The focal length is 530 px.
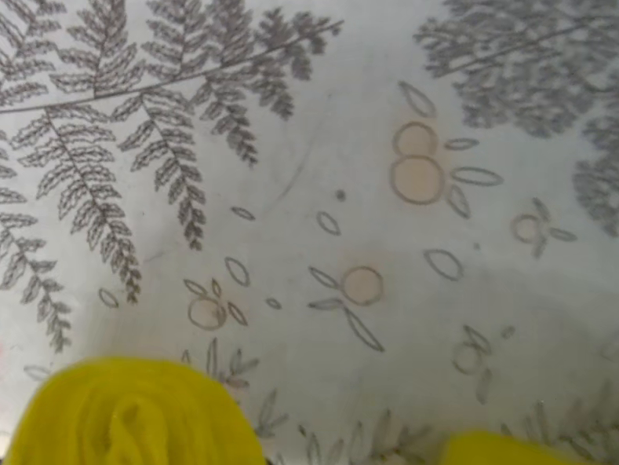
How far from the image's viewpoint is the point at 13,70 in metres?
0.10

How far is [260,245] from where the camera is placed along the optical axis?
4.66 inches

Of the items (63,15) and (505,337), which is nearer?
(63,15)

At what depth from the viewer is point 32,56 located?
0.10 m

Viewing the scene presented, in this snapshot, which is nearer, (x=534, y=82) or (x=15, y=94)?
(x=15, y=94)

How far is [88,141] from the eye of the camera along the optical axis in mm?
106

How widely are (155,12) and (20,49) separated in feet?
0.10

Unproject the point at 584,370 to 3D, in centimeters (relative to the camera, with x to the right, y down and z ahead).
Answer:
(5.3, 2.6, 13.9)

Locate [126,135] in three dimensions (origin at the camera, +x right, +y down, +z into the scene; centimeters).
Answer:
(-3.9, -1.9, 10.8)

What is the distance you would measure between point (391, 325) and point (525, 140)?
1.78 inches

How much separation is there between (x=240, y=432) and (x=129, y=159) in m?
0.06

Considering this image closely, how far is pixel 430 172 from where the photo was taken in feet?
0.41

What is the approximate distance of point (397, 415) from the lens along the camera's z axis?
0.13 m

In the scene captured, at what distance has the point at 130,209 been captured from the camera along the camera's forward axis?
110mm

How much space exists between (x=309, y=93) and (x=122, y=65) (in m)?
0.04

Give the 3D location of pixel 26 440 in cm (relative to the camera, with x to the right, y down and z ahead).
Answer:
(-4.0, 2.8, 6.9)

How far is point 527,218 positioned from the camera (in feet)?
0.43

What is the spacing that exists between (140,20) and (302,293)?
0.214ft

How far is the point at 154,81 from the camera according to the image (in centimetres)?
10.8

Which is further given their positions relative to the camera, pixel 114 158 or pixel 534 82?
pixel 534 82
